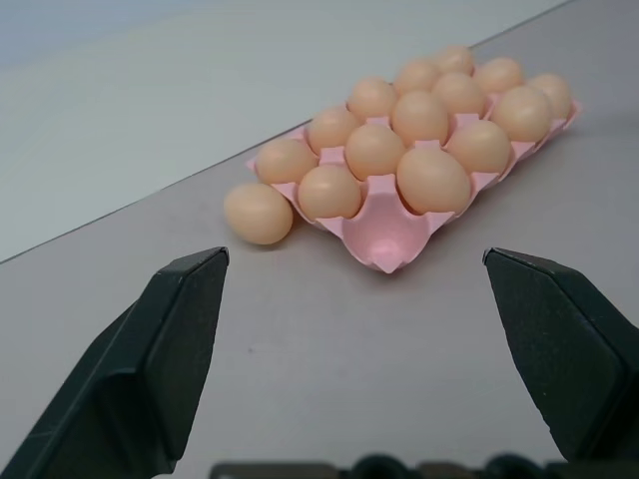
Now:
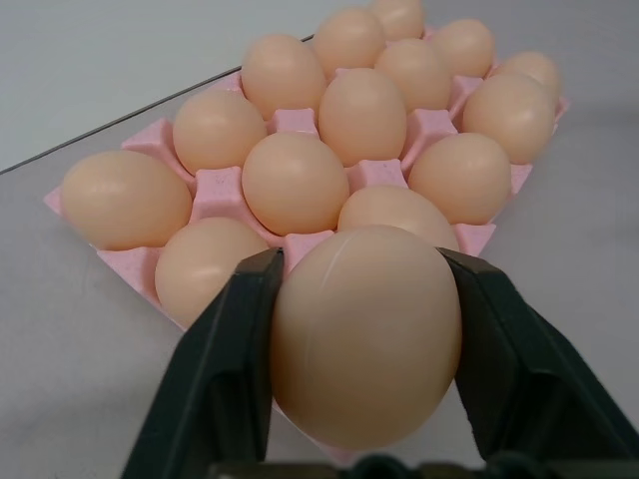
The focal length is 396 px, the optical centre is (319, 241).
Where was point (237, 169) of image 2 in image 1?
[342, 147]
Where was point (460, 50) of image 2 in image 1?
[495, 78]
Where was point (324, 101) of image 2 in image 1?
[395, 110]
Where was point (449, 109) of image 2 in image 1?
[483, 114]
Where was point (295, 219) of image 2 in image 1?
[373, 169]
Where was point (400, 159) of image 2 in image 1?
[444, 144]
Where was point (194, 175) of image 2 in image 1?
[319, 152]
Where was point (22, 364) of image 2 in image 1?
[229, 245]
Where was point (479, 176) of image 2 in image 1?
[486, 143]
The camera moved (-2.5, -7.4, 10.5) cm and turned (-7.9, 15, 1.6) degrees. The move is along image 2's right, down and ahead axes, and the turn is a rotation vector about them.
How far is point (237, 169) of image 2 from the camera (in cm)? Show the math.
Same point in image 1: (342, 147)
Lens distortion: small
Without the rotation = (342, 147) rotated by (7.9, -15, -1.6) degrees = (232, 85)
Parallax in y = 85 - 169 = -84 px
Pixels from centre = 85 - 241 = -156 px
Depth = (focal length * move down - pixels from centre * move ahead) / parallax = (396 * (-7.4) - (-156) * 10.5) / (-84) = (-2930.4 - (-1638)) / (-84) = -1292.4 / (-84) = 15.4 cm
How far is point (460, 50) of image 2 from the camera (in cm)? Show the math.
Same point in image 1: (495, 78)
Lens distortion: small
Without the rotation = (495, 78) rotated by (7.9, -15, -1.6) degrees = (384, 22)
Parallax in x = 384 - 460 = -76 px
Pixels from centre = 384 - 319 = 65 px
Depth = (focal length * move right - pixels from centre * move ahead) / parallax = (396 * (-2.5) - 65 * 10.5) / (-76) = (-990 - 682.5) / (-76) = -1672.5 / (-76) = 22.0 cm
